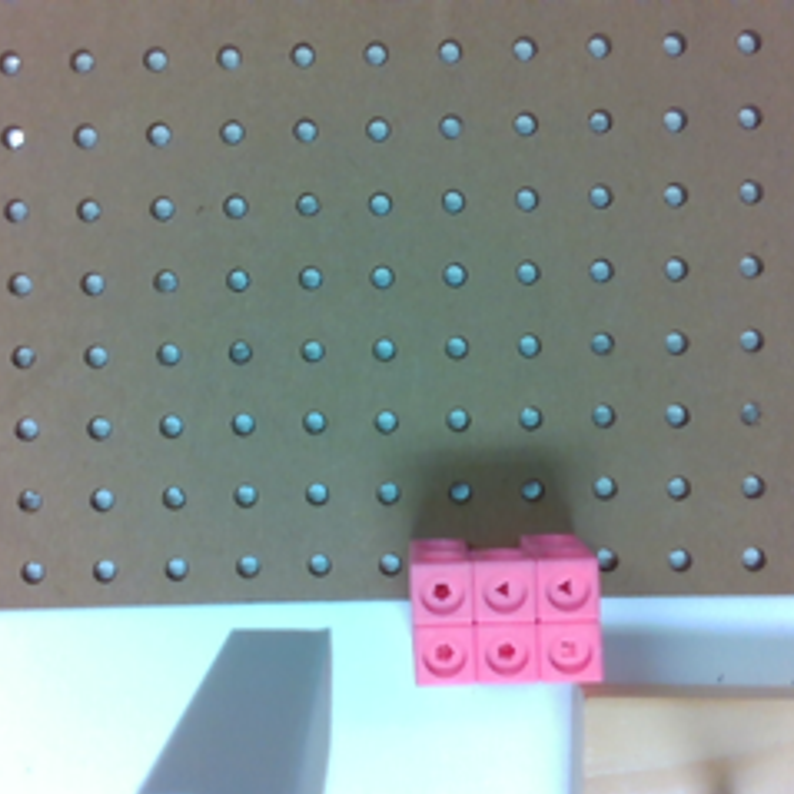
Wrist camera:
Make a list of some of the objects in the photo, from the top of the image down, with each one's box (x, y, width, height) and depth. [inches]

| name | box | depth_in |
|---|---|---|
| pink plastic block | [528, 535, 73, 86] | 12.5 |
| pink plastic block | [409, 538, 66, 87] | 12.7 |
| pink plastic block | [472, 548, 63, 77] | 12.6 |
| pink plastic block | [538, 621, 67, 63] | 12.7 |
| pink plastic block | [412, 625, 63, 59] | 12.8 |
| pink plastic block | [475, 625, 63, 59] | 12.7 |

